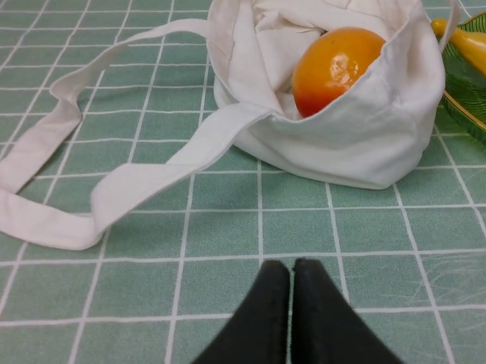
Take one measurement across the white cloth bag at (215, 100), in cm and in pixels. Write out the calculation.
Actual size ≈ 30.1 cm
Edges: (17, 140), (441, 55)
Apparent size = sqrt((441 - 17)^2 + (140 - 55)^2) = 432 px
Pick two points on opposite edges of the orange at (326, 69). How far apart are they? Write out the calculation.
Actual size ≈ 7.0 cm
Edges: (295, 102), (366, 29)
Apparent size = sqrt((366 - 295)^2 + (102 - 29)^2) = 102 px
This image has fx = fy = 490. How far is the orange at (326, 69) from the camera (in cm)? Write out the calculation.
Depth = focal length * actual size / apparent size = 490 * 7.0 / 102 = 33.6 cm
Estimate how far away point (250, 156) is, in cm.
36.0
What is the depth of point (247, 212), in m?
0.320
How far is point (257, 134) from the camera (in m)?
0.318
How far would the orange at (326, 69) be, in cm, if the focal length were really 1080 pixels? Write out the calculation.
Depth = focal length * actual size / apparent size = 1080 * 7.0 / 102 = 74.1 cm
